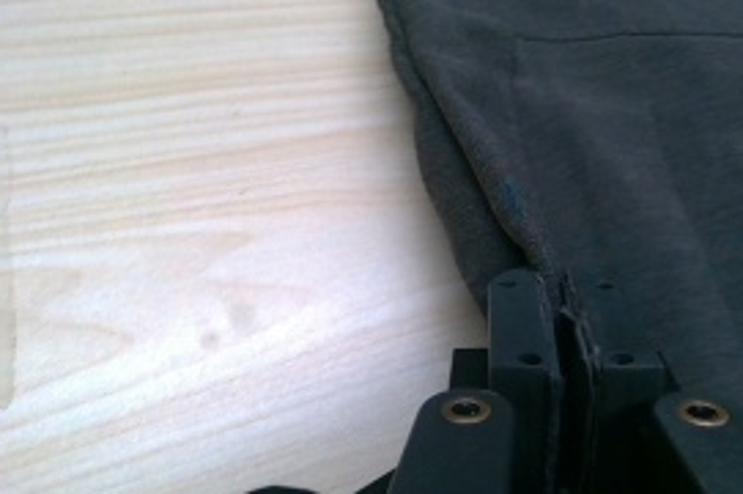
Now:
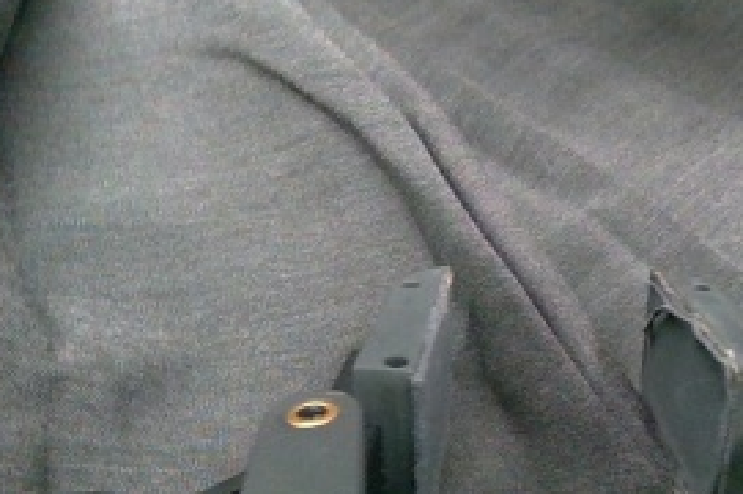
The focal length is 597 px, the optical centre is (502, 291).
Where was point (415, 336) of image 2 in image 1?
moved
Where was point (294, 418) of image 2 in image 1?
on the gripper
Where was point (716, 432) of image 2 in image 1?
on the gripper
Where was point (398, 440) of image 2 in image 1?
on the gripper
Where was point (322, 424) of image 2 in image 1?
on the gripper
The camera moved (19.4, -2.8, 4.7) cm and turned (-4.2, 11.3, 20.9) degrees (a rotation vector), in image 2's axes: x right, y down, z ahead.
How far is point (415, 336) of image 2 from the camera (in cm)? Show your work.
In image 1: it moved, so can't triangulate
Depth ≈ 8.3 cm
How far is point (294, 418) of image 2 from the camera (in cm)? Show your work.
In image 1: it moves with the camera, so can't triangulate
Depth ≈ 7.1 cm
